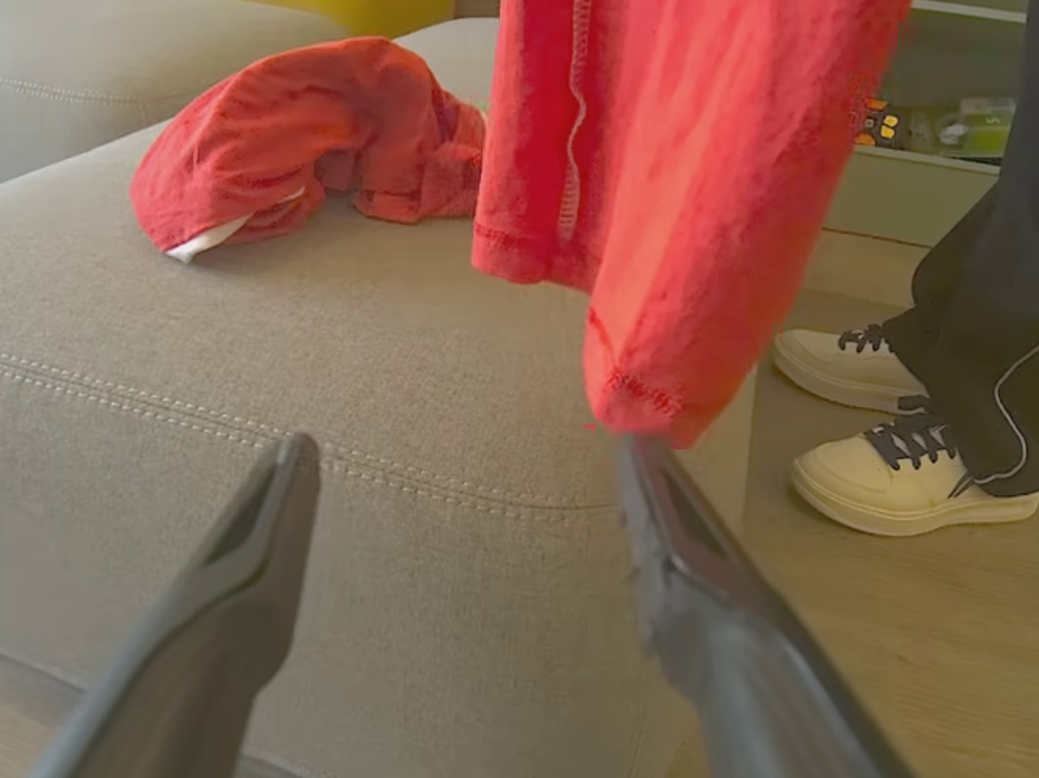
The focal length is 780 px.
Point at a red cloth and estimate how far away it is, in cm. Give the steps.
Position in the image: (338, 117)
Edges: (294, 50), (313, 213)
Apparent size = sqrt((313 - 294)^2 + (213 - 50)^2) = 164 px
True size: about 9.0 cm
Depth = focal length * true size / apparent size = 780 * 9.0 / 164 = 42.8 cm
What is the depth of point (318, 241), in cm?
45.0
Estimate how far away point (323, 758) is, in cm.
42.5
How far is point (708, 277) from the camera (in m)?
0.168
